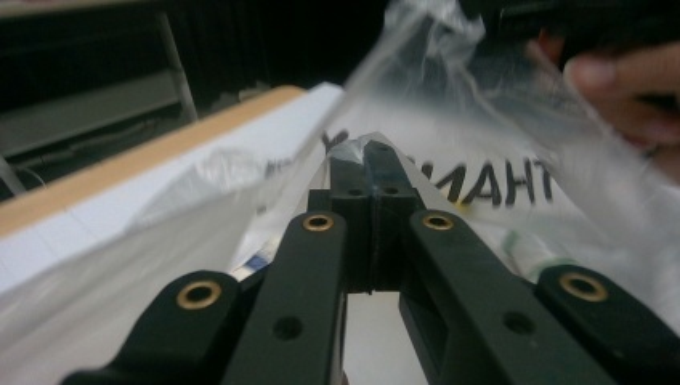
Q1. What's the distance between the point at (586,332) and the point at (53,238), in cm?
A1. 38.8 cm

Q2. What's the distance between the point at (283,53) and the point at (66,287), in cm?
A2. 143.4 cm

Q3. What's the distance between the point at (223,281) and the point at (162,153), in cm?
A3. 43.3 cm

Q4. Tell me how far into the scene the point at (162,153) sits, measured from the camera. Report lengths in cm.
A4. 43.9 cm

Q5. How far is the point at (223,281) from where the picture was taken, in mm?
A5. 63 mm

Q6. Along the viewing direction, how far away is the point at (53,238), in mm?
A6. 306 mm

